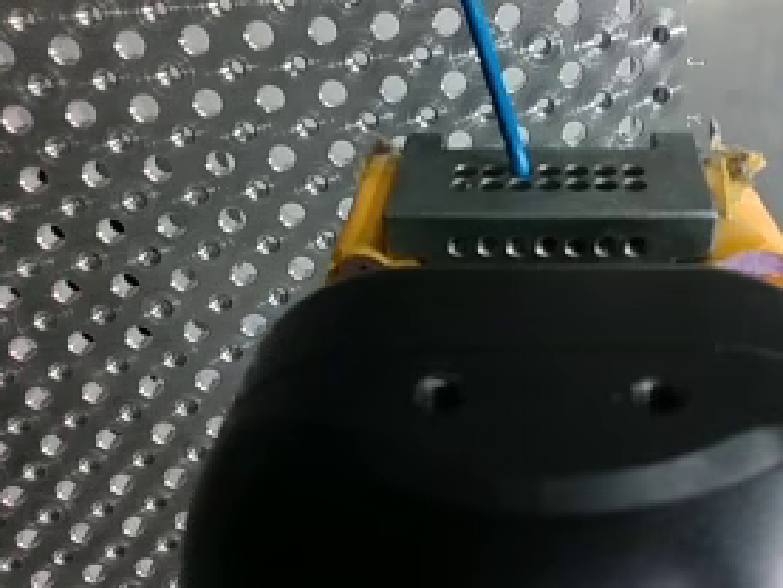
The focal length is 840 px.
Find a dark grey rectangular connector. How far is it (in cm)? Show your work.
Position in the image: (611, 204)
Opposite edges: (391, 197), (710, 197)
Size in the image = 710 - 391 = 319 px
Actual size ≈ 4.2 cm
Depth = focal length × actual size / size in the image = 840 × 4.2 / 319 = 11.1 cm
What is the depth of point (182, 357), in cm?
31.2
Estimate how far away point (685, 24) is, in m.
0.29
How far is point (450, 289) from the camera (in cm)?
8.3
